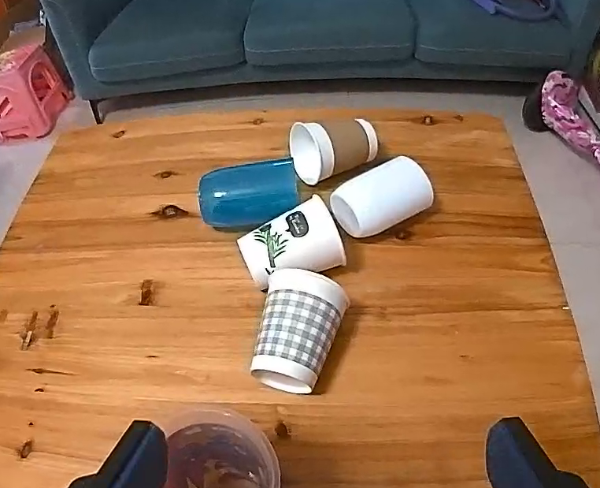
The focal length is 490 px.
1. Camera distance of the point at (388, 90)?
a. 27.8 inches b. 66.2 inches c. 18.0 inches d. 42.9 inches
b
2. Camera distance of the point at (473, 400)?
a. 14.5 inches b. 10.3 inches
a
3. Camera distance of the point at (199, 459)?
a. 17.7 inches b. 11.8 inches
b
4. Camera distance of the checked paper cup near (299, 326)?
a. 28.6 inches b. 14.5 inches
b
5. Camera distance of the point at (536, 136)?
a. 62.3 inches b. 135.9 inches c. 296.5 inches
a
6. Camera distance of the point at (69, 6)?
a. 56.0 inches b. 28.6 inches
a
